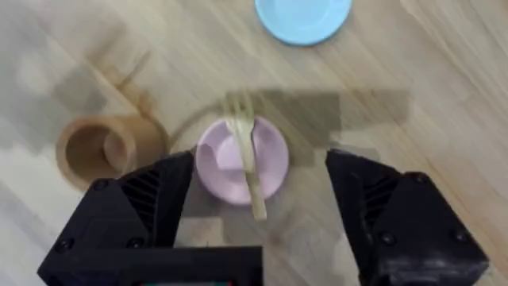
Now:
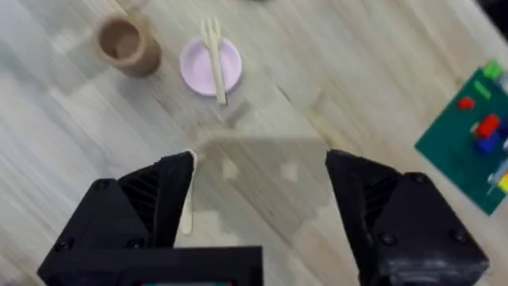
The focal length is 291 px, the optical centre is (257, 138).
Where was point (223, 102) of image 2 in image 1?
[263, 218]
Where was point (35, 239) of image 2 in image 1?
out of view
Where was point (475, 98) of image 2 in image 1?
out of view
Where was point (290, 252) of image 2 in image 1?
out of view
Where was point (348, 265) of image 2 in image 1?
out of view
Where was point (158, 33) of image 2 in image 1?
[164, 115]
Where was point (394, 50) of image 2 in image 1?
out of view
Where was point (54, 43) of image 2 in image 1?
[26, 139]
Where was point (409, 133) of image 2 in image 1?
out of view
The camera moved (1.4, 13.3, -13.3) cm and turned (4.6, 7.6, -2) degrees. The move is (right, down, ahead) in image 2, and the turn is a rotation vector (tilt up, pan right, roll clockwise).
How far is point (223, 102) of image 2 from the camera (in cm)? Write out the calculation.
Match in image 1: (263, 218)
Lens distortion: small
With the camera's turn undone = (263, 218) rotated by (-4.6, -7.6, 2) degrees = (221, 244)
Parallax in y = 244 - 102 = 142 px
Pixels from centre = 244 - 138 = 106 px
Depth = (focal length × move down - pixels from centre × move ahead) / parallax = (291 × 13.3 - 106 × (-13.3)) / 142 = (3870.3 - (-1409.8)) / 142 = 5280.1 / 142 = 37.2 cm
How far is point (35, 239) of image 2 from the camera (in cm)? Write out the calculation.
Match in image 1: out of view, so can't triangulate
Depth ≈ 36.1 cm
